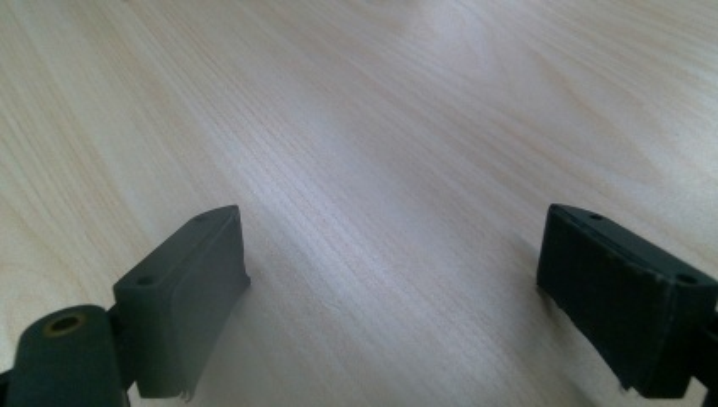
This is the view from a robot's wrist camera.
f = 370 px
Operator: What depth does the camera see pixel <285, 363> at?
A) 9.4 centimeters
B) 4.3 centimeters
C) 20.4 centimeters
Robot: A
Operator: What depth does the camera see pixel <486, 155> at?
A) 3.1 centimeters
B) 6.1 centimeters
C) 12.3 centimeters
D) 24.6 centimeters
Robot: C
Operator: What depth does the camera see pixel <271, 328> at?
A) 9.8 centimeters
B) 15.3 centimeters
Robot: A
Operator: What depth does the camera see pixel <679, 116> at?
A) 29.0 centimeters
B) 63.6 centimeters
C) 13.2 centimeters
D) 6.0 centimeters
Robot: C
